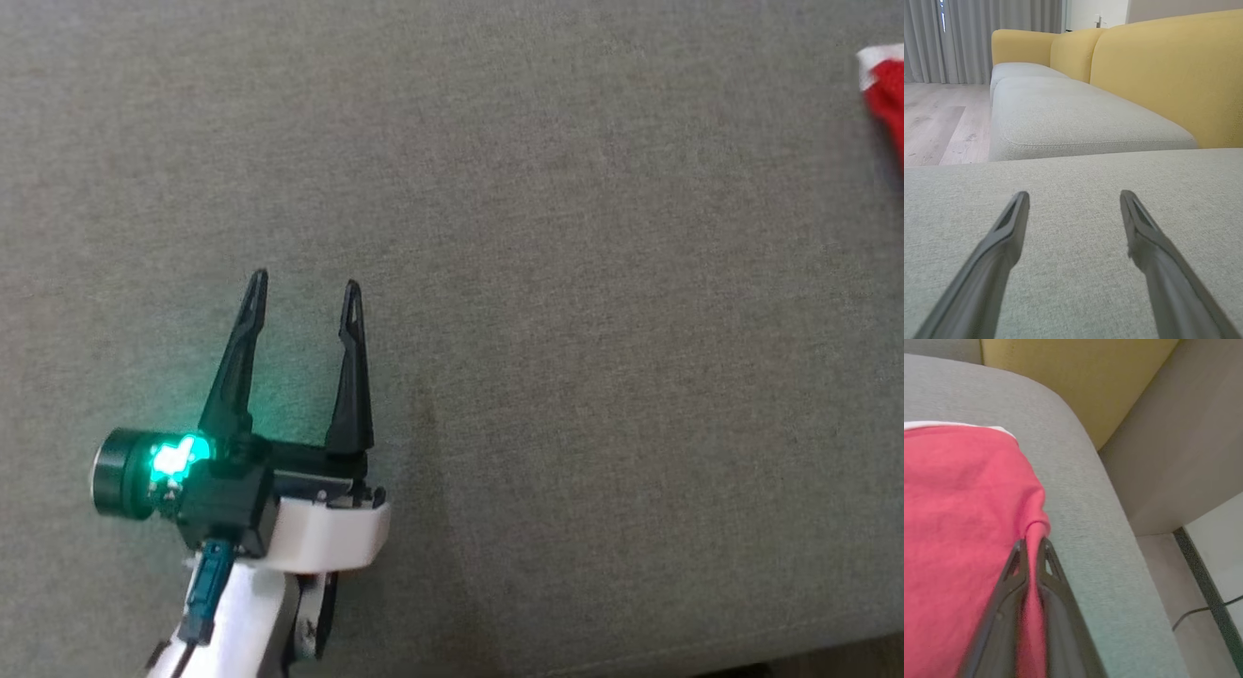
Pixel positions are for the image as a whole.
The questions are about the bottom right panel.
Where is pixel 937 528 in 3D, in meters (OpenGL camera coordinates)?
(-0.082, -0.011, -0.128)

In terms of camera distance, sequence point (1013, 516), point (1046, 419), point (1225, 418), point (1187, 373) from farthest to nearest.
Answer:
point (1187, 373) > point (1225, 418) > point (1046, 419) > point (1013, 516)

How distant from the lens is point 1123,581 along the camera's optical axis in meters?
0.201

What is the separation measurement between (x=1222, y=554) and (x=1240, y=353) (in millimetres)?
465

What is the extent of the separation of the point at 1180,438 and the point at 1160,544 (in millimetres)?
365

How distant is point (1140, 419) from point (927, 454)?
1.534ft

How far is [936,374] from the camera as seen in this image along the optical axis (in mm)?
246

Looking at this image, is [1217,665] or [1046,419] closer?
[1046,419]

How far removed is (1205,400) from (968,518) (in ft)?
1.433

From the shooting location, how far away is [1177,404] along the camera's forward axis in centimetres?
46.5

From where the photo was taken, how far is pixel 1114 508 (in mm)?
257

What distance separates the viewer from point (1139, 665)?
16.4 cm

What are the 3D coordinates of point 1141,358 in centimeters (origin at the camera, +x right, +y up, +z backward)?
(11.2, 25.2, -43.2)

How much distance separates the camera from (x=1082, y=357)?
1.274 ft

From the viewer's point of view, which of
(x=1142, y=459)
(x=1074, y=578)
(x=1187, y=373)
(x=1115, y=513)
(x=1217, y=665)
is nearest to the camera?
(x=1074, y=578)

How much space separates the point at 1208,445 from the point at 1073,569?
362mm

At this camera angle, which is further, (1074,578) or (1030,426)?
(1030,426)

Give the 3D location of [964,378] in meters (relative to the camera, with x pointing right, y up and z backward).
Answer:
(-0.129, 0.155, -0.267)

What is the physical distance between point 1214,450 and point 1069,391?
0.847 ft

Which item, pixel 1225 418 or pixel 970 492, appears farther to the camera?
pixel 1225 418

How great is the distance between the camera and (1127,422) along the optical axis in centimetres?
55.3

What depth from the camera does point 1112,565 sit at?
20.5cm

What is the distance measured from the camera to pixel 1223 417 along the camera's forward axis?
0.408m
